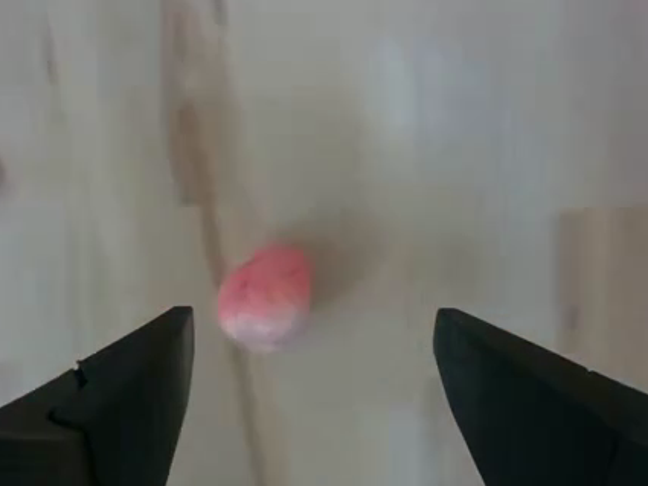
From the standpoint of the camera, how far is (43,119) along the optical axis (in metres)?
0.147

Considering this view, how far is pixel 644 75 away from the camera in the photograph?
0.476ft

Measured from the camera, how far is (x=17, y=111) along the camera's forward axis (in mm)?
146

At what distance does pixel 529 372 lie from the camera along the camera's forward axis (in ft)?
0.256

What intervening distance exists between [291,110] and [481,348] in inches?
3.50

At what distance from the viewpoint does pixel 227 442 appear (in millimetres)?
170

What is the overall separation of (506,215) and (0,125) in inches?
6.31

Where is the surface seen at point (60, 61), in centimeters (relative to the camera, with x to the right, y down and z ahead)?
(-8.1, -5.6, 14.3)

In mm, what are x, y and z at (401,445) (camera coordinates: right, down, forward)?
(26, 68, 169)

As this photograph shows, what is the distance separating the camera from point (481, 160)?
15.0 cm

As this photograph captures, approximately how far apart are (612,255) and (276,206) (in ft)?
0.332

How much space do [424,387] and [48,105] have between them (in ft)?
0.493

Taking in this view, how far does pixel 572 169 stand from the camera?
15.0cm

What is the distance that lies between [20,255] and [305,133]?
0.340 feet

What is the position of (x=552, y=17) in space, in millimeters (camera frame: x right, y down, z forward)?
(62, -62, 142)

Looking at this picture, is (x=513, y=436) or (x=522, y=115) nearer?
(x=513, y=436)

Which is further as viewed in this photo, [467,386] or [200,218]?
[200,218]

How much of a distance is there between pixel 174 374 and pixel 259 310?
0.051 metres

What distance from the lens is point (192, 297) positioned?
6.25 inches

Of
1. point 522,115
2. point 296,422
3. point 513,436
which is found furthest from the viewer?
point 296,422

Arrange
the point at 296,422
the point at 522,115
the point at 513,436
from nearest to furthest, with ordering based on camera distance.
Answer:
the point at 513,436, the point at 522,115, the point at 296,422

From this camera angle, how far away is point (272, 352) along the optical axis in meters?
0.163

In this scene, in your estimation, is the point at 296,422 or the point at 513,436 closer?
the point at 513,436
